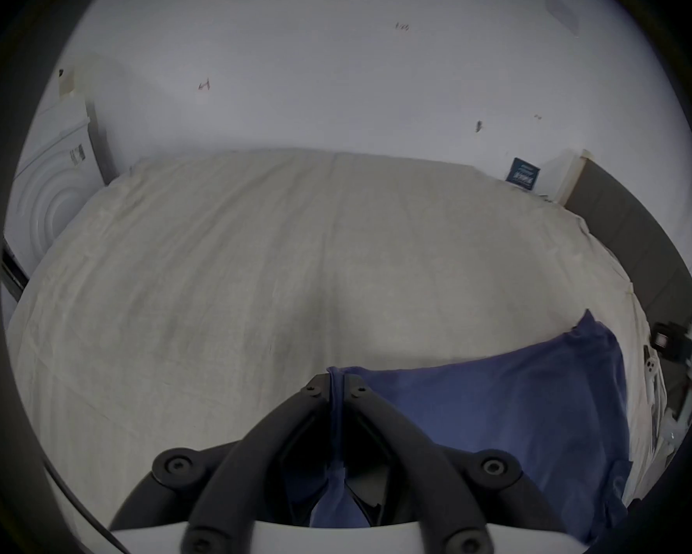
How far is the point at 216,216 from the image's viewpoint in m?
0.32

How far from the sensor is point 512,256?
336 mm

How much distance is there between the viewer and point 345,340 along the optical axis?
208 millimetres

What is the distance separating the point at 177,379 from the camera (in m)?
0.16

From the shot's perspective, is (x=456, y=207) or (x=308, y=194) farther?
(x=456, y=207)

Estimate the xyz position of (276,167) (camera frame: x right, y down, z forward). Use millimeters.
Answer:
(-170, -274, 488)

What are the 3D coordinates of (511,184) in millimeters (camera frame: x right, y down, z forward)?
(660, -366, 668)

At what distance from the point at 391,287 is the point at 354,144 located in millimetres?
628

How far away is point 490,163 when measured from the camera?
687 mm

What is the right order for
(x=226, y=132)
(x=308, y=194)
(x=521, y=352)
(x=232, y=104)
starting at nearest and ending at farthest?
(x=521, y=352)
(x=308, y=194)
(x=232, y=104)
(x=226, y=132)

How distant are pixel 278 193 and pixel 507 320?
1.419ft

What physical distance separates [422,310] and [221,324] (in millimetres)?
219

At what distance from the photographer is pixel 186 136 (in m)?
0.59

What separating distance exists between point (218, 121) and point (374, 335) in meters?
0.86

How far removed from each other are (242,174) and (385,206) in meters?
0.34

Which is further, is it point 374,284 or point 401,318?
point 374,284

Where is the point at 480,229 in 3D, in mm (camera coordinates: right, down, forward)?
(265, -93, 380)

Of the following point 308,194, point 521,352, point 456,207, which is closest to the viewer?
point 521,352

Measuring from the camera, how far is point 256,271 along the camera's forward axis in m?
0.25

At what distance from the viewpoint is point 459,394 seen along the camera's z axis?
169 millimetres

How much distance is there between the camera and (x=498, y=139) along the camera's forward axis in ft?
2.00

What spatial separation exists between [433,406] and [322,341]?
12.0cm

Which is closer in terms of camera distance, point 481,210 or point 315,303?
point 315,303
